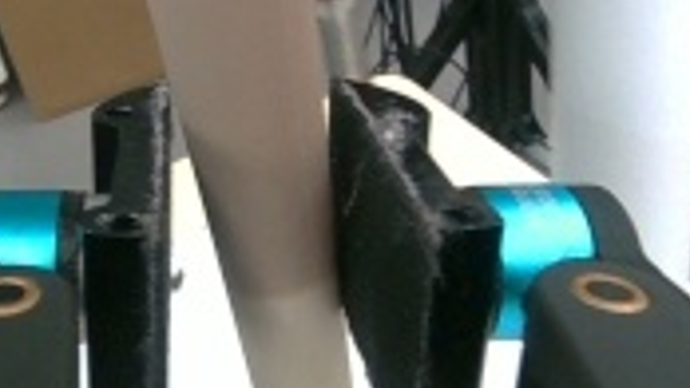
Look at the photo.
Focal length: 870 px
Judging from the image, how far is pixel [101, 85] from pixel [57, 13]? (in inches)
8.0 inches

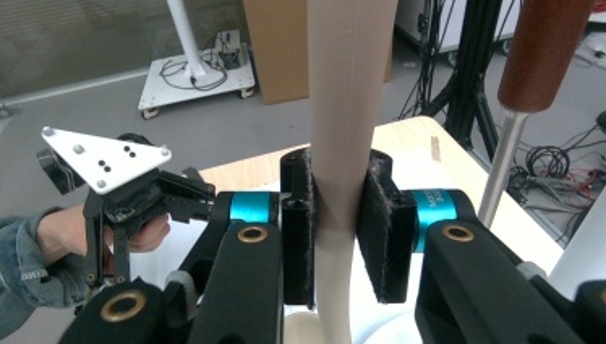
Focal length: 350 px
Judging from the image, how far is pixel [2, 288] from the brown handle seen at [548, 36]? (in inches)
18.9 inches

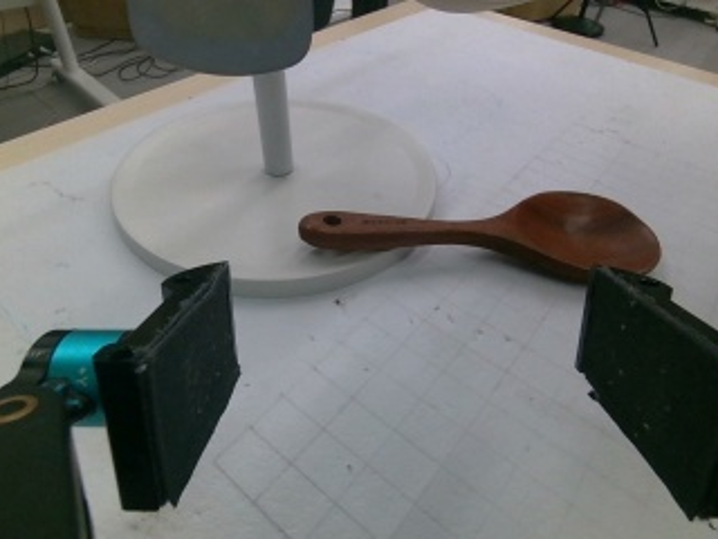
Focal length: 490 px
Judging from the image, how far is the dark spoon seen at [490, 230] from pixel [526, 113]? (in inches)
8.2 inches

